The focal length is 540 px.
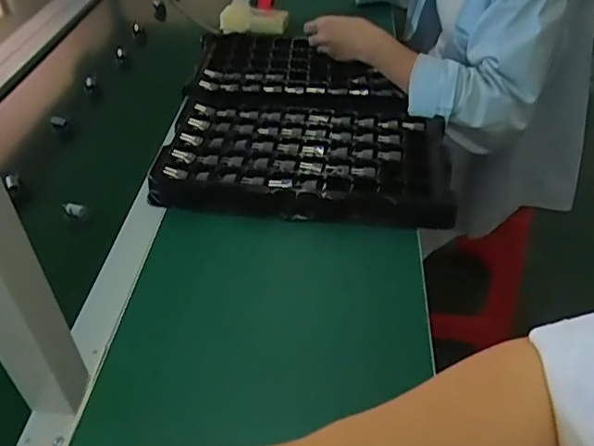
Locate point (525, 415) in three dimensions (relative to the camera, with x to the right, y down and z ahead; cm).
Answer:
(15.5, 13.0, 36.6)

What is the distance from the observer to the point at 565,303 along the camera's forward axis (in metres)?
1.465

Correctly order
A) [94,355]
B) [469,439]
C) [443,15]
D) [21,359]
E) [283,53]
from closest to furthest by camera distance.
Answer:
1. [469,439]
2. [21,359]
3. [94,355]
4. [283,53]
5. [443,15]

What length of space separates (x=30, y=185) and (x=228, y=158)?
0.254 metres

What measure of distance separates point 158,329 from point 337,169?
0.941 feet

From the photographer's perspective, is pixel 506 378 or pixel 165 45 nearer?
pixel 506 378

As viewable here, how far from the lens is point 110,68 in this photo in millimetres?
1082

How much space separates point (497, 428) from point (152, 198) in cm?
45.4

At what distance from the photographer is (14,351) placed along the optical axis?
0.392 m

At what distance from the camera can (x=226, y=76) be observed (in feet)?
2.806

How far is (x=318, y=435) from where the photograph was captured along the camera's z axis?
285 mm

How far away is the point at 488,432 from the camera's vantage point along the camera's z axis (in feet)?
1.177

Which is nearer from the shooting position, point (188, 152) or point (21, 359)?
point (21, 359)

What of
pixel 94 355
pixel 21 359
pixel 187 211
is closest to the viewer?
pixel 21 359

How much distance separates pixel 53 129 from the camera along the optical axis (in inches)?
30.45

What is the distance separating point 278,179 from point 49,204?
0.290 m

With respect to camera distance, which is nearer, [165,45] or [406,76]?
[406,76]

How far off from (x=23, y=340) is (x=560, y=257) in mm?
1307

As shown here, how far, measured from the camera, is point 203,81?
844 mm

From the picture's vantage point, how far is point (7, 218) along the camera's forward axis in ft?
1.120

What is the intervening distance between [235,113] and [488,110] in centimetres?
36.0

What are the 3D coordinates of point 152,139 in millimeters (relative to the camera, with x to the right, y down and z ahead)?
(-207, -119, 773)

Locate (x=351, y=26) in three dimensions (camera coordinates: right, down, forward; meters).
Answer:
(0.083, -0.301, 0.828)
